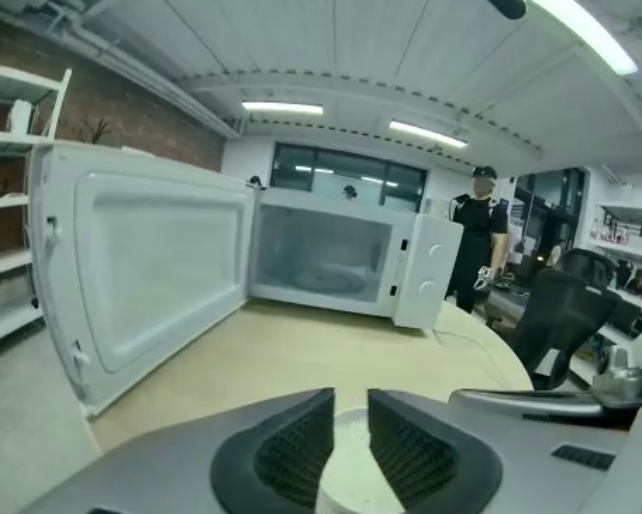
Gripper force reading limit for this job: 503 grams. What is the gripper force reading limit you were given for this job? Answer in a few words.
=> 503 grams
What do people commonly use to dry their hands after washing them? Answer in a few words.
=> A towel
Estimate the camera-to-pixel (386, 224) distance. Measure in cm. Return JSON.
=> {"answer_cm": 41.9}
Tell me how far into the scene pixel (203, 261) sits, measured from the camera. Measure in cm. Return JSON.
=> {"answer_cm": 32.4}
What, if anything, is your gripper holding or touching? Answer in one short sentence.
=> A pale, round-topped object is between the gripper's fingers.
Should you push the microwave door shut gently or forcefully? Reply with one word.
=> Gently
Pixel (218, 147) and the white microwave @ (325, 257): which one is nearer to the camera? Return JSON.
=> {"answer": "white microwave @ (325, 257)"}
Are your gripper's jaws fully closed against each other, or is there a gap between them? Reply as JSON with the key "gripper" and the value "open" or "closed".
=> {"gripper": "open"}
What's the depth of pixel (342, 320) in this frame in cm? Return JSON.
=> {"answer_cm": 45.5}
